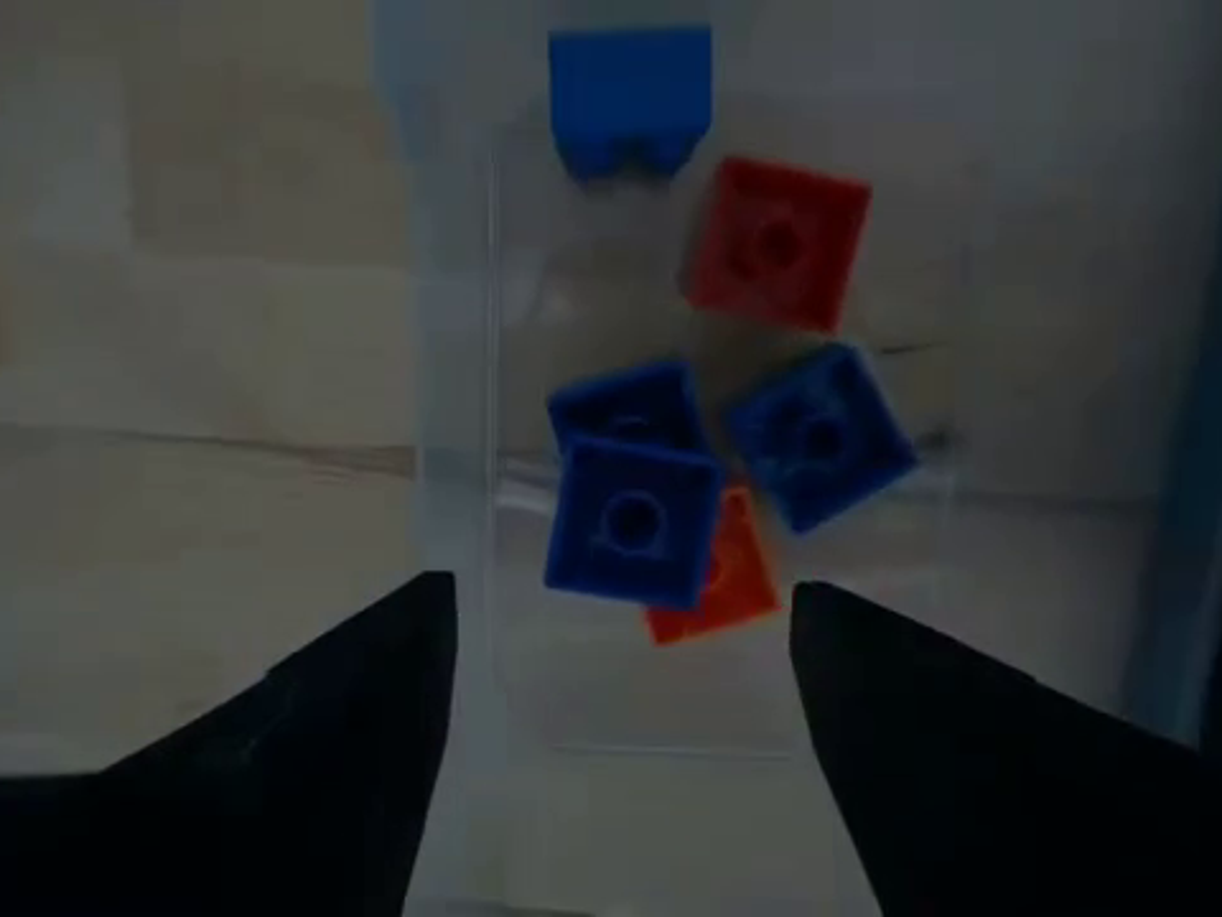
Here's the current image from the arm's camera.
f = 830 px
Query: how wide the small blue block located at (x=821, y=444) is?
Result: 1.3 in
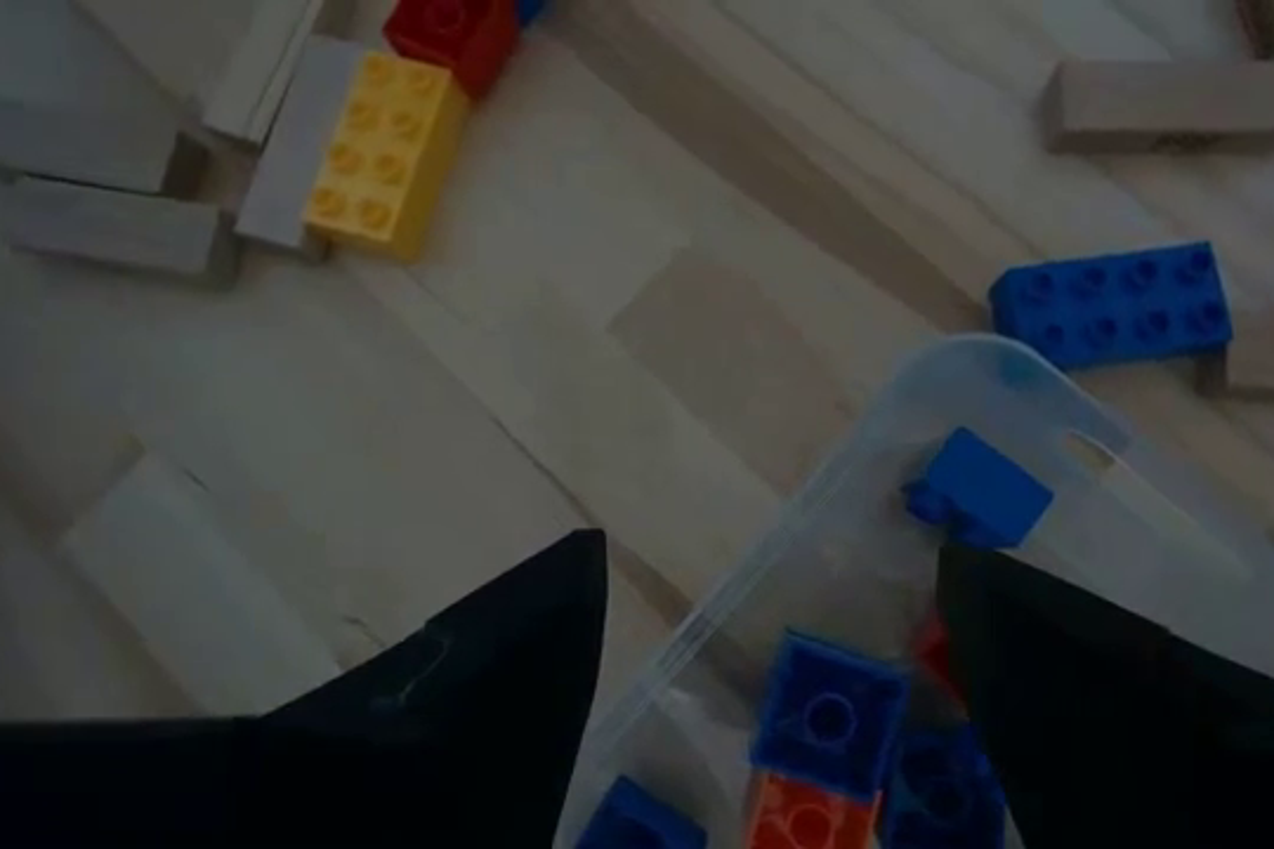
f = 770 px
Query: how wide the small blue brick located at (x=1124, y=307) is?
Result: 1.3 in
